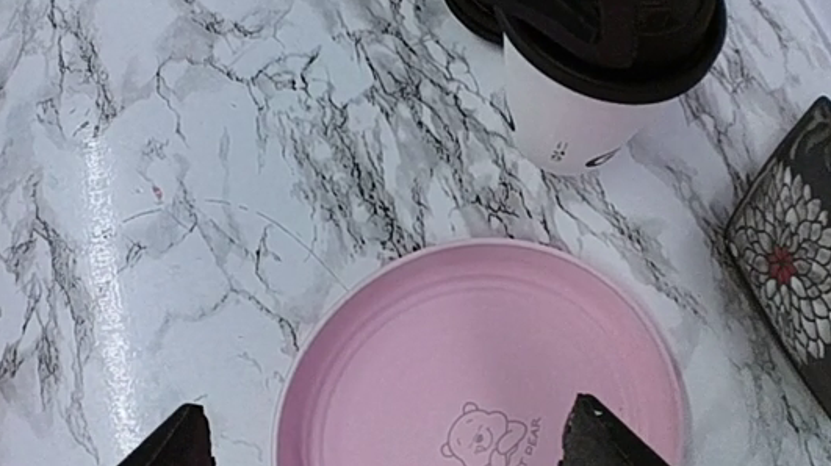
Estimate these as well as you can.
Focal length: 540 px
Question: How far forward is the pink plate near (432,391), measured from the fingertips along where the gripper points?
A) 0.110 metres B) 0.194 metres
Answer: A)

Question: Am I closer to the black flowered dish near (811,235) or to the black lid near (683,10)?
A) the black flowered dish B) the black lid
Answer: B)

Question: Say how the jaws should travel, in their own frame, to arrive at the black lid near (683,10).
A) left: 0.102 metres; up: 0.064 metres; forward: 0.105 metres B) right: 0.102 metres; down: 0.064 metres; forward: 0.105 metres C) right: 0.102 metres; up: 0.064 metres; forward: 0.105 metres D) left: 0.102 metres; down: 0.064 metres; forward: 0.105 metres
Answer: C)

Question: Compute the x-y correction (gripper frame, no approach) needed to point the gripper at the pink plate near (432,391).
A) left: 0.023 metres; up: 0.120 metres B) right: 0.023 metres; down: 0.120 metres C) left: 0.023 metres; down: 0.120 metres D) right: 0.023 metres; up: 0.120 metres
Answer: B)

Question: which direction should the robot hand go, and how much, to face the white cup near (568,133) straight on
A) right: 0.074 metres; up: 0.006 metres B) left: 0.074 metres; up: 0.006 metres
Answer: A)

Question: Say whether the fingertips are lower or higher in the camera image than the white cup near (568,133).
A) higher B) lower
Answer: B)

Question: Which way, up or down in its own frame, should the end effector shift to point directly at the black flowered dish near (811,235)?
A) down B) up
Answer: A)

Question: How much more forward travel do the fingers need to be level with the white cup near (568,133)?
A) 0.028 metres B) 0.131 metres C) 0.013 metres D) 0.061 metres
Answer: B)

